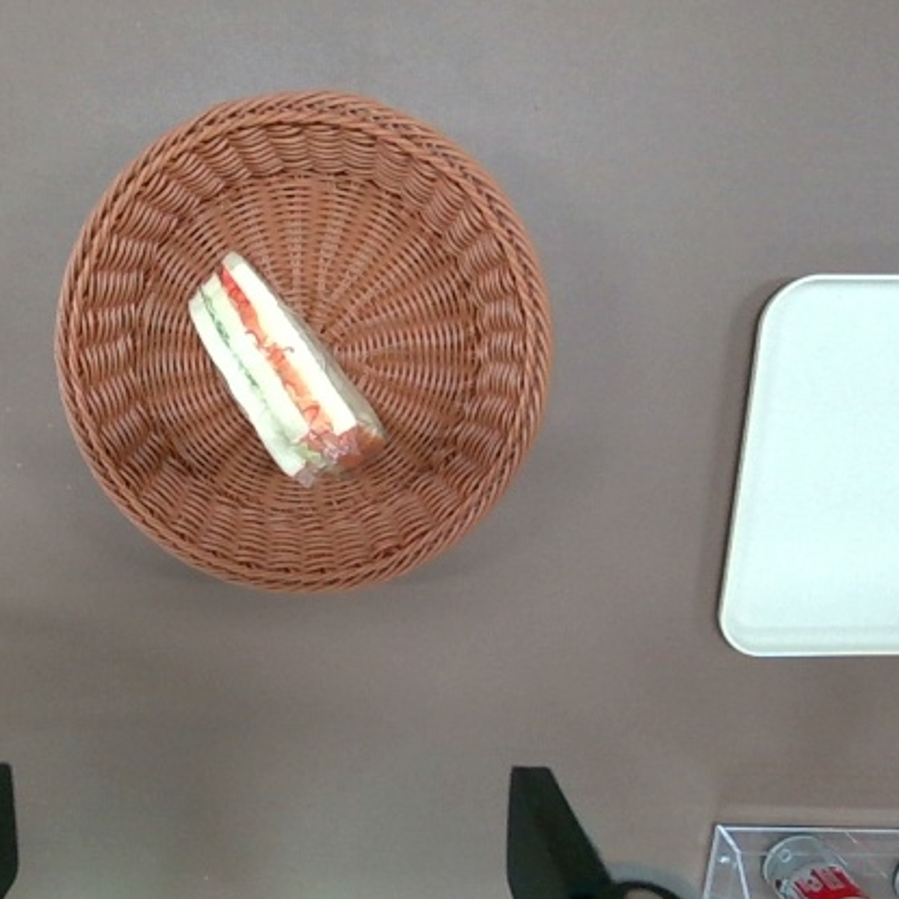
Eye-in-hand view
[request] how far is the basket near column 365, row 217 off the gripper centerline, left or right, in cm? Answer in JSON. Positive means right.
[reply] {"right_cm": 3.5}
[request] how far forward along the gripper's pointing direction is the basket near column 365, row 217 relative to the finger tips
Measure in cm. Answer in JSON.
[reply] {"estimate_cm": 38.2}
